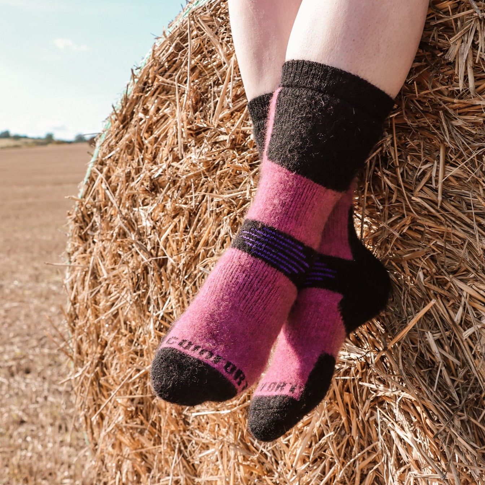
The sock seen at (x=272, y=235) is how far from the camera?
0.703 metres
